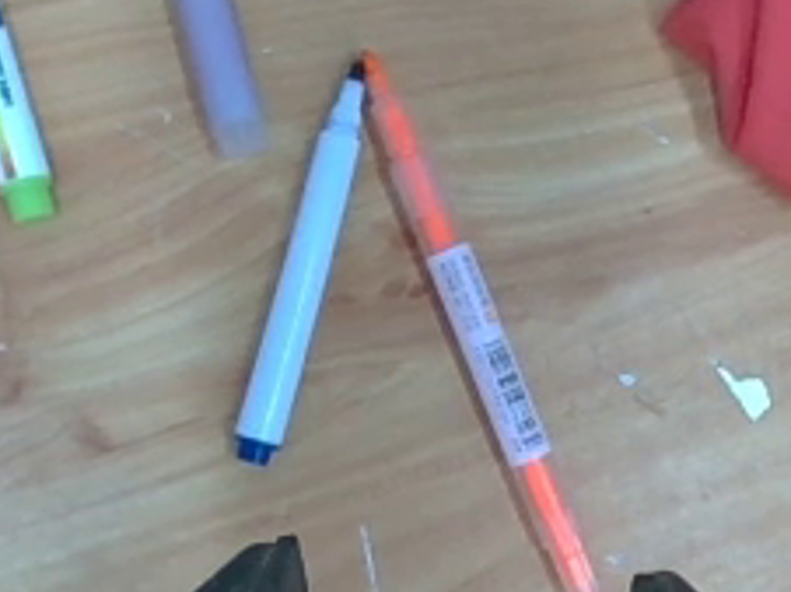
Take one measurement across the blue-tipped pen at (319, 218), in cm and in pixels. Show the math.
Actual span ≈ 8.4 cm
Endpoints: (252, 463), (358, 78)
Apparent span = √((358 − 252)² + (463 − 78)²) = 399 px
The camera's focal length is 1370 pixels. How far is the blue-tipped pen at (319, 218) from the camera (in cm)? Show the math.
Distance from the camera = focal length × actual span / apparent span = 1370 × 8.4 / 399 = 28.8 cm
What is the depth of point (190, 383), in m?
0.29
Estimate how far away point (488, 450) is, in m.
0.30
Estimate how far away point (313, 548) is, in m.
0.29
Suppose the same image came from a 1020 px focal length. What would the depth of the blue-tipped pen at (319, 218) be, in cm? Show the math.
Distance from the camera = focal length × actual span / apparent span = 1020 × 8.4 / 399 = 21.5 cm
